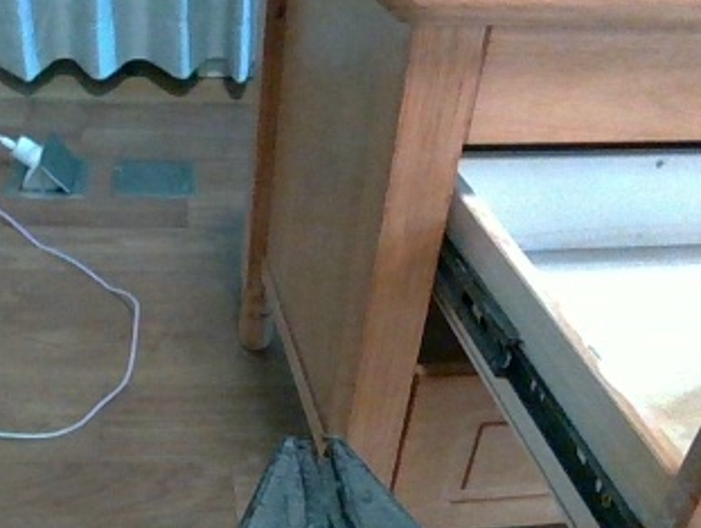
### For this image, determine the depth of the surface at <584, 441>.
389 mm.

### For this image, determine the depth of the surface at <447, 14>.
424 mm.

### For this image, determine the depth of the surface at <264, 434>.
893 mm.

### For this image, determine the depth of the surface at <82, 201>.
1269 mm.

